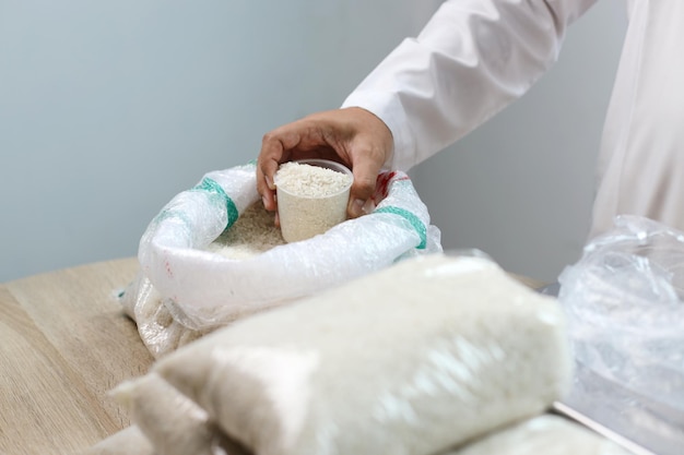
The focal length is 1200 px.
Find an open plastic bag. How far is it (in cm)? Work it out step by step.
Pixel: (264, 277)
Opposite edges: (125, 292), (428, 216)
Size in pixels = √((428 − 125)² + (292 − 216)²) = 312 px
Real size ≈ 26.7 cm
Depth = focal length × real size / size in pixels = 1200 × 26.7 / 312 = 102.7 cm
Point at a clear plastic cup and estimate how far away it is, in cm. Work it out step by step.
Pixel: (311, 206)
Opposite edges: (282, 232), (351, 171)
Size in pixels = √((351 − 282)² + (232 − 171)²) = 92 px
Real size ≈ 8.7 cm
Depth = focal length × real size / size in pixels = 1200 × 8.7 / 92 = 113.5 cm
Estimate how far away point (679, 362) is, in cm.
85.3
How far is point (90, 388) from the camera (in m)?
1.00
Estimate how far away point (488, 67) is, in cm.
139.3
